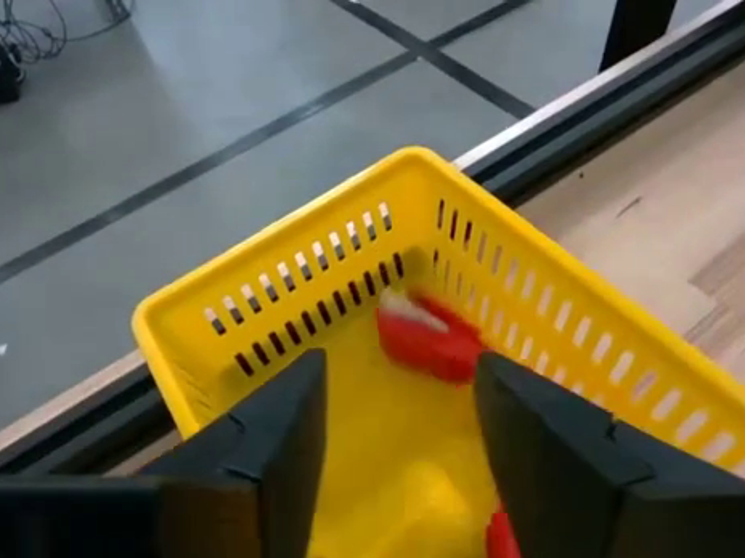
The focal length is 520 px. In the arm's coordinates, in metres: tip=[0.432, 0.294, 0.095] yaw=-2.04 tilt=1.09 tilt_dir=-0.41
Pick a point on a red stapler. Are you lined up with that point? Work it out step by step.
Red stapler: pixel (427, 340)
Spot straight below the gripper: (415, 505)
Offset right in the image ≈ 0.009 m
Offset up in the image ≈ 0.047 m
Image right, in the arm's axes = (cos(yaw), sin(yaw)) = (cos(-2.04), sin(-2.04)) = (-0.452, -0.892)
Image up, in the arm's axes = (-sin(yaw), cos(yaw)) = (0.892, -0.452)
Move = offset right * image right + offset up * image up = 0.009 * (-0.452, -0.892) + 0.047 * (0.892, -0.452) = (0.038, -0.029) m
Goal = tip + move = (0.432, 0.294) + (0.038, -0.029) = (0.470, 0.265) m
Distance to move = sqrt(0.038^2 + (-0.029)^2) = 0.048 m
Lined up (within 0.02 m)? 0.048 >= 0.02, so no
